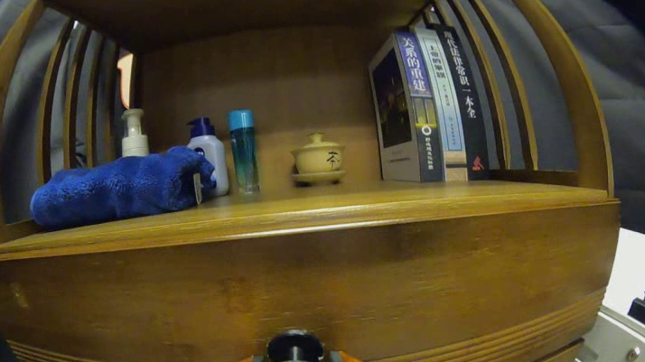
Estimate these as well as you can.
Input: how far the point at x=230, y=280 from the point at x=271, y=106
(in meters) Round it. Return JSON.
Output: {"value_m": 0.39}
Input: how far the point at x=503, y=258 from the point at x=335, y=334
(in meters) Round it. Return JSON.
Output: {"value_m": 0.11}
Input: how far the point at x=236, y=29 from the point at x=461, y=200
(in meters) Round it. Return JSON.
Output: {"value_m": 0.50}
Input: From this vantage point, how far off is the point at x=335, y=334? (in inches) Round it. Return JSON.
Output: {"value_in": 5}
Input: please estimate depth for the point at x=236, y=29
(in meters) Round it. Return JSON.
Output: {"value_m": 0.46}
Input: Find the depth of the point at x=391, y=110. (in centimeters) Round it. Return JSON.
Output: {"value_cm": 40}
